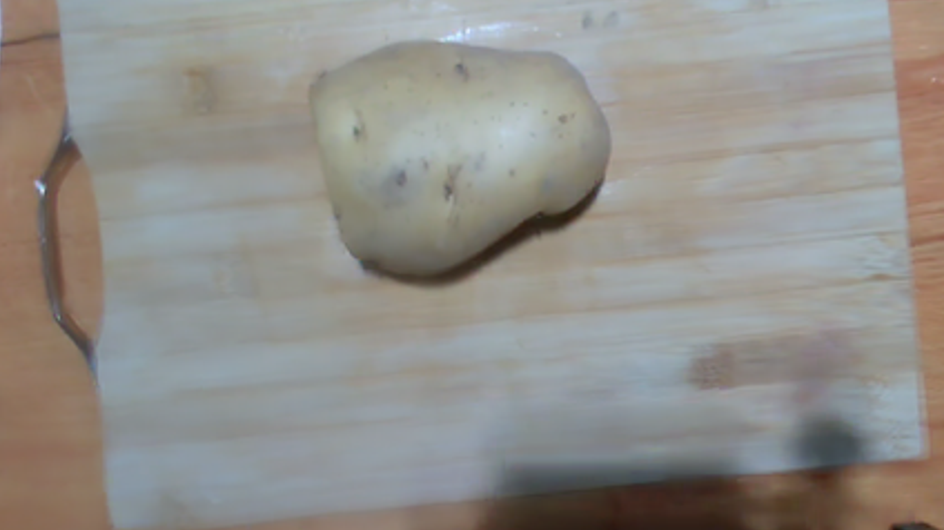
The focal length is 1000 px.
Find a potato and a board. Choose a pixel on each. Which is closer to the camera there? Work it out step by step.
Potato: pixel (459, 128), depth ≈ 34.8 cm
Board: pixel (677, 339), depth ≈ 41.2 cm
Depths: 34.8 < 41.2
Answer: potato
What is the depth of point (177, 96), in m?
0.408
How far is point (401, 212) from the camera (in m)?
0.350
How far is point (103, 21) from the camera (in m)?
0.407
